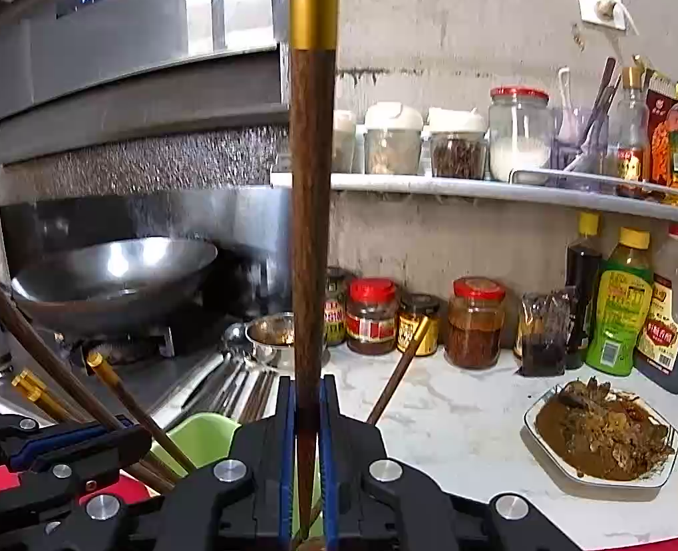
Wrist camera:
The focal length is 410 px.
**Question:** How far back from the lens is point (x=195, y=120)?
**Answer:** 64 centimeters

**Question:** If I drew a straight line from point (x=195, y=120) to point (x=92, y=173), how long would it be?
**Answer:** 33 centimeters

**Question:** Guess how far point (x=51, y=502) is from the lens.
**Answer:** 9 centimeters

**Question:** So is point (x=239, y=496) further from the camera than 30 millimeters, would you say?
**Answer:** Yes

